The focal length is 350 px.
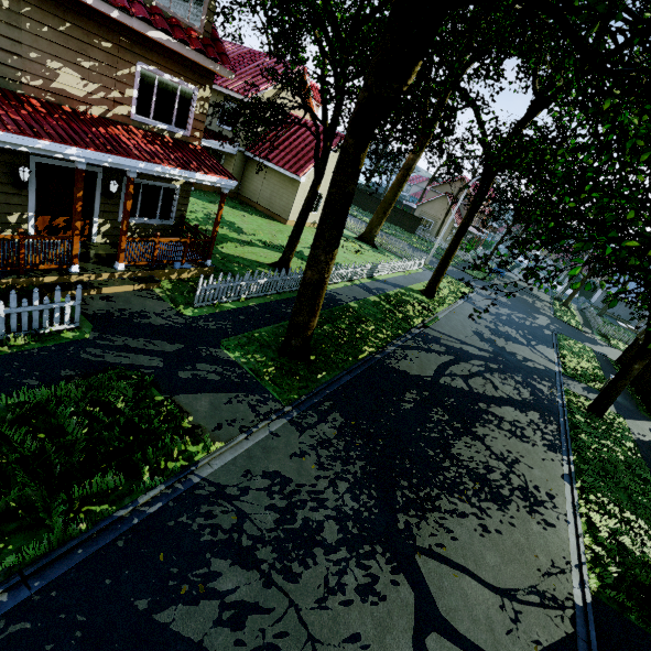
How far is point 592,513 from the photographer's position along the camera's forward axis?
9447 millimetres

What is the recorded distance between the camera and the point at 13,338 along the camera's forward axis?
22.3 feet

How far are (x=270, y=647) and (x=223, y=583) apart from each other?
98 centimetres

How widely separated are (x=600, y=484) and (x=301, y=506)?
33.4ft

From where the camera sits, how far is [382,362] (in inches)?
499

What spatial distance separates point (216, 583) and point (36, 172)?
1030 cm

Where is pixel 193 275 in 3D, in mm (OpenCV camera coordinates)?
(-4626, -1722, 12185)

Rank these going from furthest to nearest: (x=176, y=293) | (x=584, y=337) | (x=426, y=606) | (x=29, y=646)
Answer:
(x=584, y=337) > (x=176, y=293) > (x=426, y=606) > (x=29, y=646)

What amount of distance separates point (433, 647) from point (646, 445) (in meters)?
15.5

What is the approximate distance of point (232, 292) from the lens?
1178 centimetres

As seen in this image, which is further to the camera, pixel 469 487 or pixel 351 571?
pixel 469 487

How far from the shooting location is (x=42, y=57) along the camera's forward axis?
7.83 meters

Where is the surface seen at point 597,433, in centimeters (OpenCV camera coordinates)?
(1079, 430, 1425)

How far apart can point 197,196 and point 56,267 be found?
1532 cm

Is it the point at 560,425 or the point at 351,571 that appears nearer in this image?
the point at 351,571

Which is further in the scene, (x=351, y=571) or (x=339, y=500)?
(x=339, y=500)

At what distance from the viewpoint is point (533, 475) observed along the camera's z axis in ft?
33.4

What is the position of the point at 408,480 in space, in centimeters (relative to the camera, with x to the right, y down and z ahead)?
(186, 354, 800)

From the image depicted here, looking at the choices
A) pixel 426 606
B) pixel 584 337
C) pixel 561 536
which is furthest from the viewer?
pixel 584 337

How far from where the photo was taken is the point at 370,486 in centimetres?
743

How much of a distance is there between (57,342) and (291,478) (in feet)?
18.7

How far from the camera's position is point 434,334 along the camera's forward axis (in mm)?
17513

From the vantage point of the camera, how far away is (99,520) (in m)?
4.92
